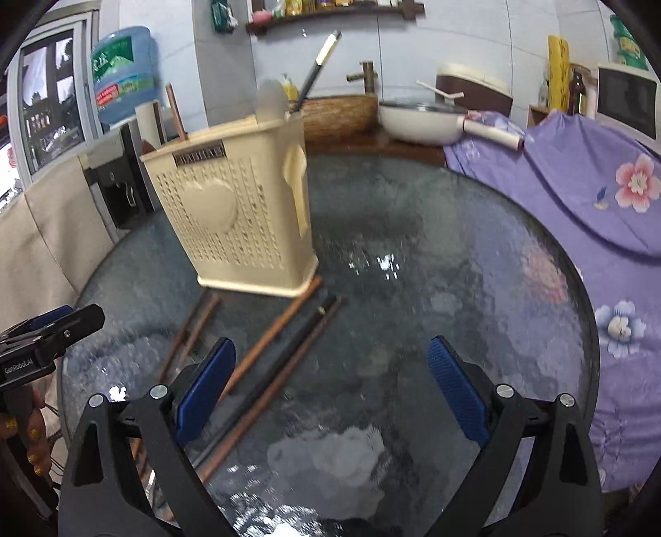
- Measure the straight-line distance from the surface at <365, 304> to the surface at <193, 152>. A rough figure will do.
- Estimated: 0.19 metres.
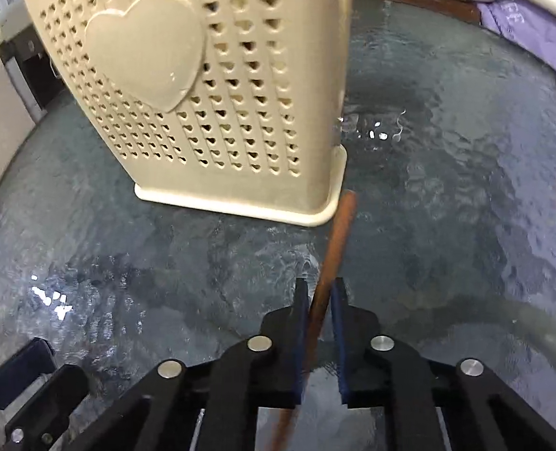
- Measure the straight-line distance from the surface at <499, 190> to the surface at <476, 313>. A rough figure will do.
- Estimated: 0.09 metres.
